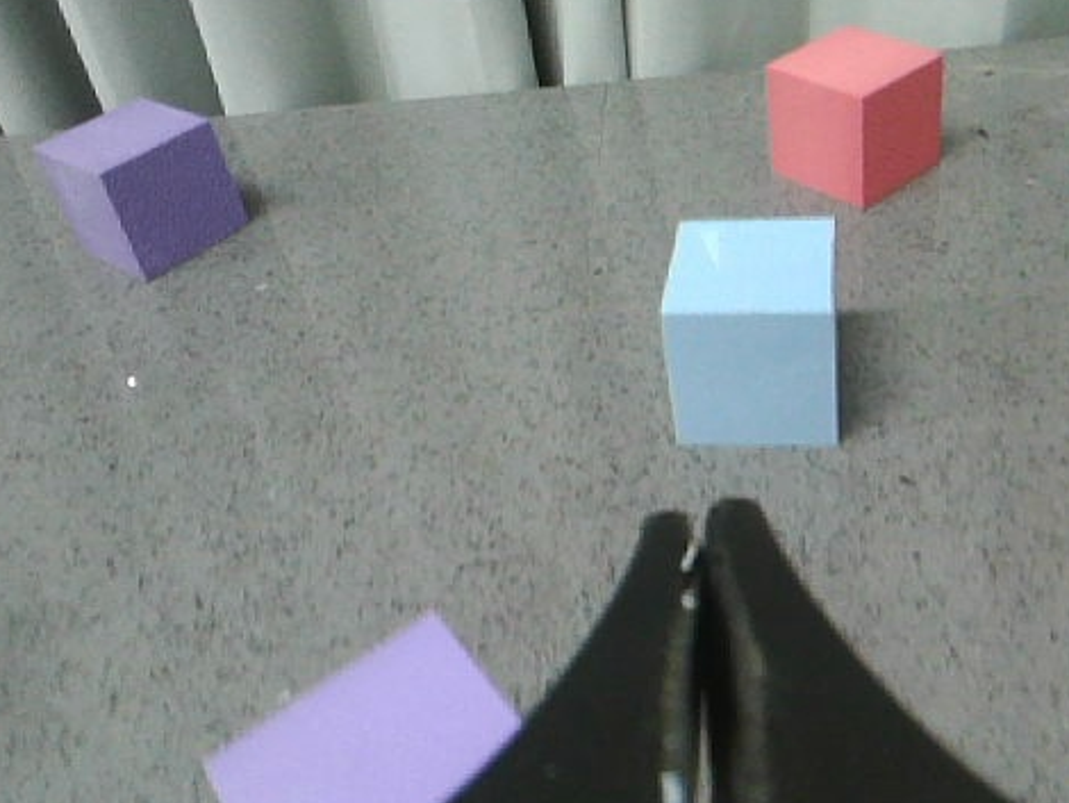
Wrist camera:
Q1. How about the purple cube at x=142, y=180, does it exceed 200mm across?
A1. no

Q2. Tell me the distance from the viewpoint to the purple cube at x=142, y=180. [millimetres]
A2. 528mm

